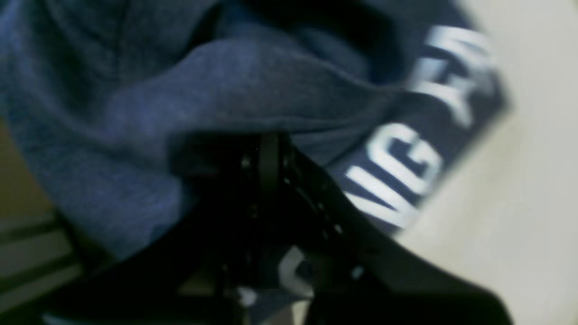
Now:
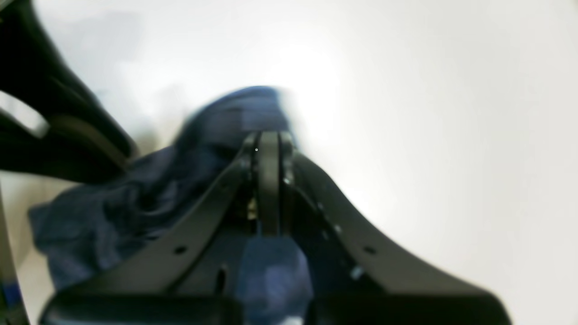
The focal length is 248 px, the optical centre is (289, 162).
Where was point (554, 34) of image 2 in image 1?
out of view
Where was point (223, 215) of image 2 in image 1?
on the gripper
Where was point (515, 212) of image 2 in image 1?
out of view
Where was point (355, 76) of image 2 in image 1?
out of view
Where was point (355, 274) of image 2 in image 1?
on the gripper
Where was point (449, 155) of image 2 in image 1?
out of view
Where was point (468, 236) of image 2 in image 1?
out of view
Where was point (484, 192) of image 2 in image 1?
out of view
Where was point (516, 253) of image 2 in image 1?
out of view
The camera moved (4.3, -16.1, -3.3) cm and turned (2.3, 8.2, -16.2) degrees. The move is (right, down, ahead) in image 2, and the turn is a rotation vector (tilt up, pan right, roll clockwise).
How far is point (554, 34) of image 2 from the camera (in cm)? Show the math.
Same point in image 1: out of view, so can't triangulate
Estimated depth ≈ 21.0 cm
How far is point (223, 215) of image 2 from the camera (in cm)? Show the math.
Same point in image 1: it moves with the camera, so can't triangulate
Estimated depth ≈ 6.9 cm
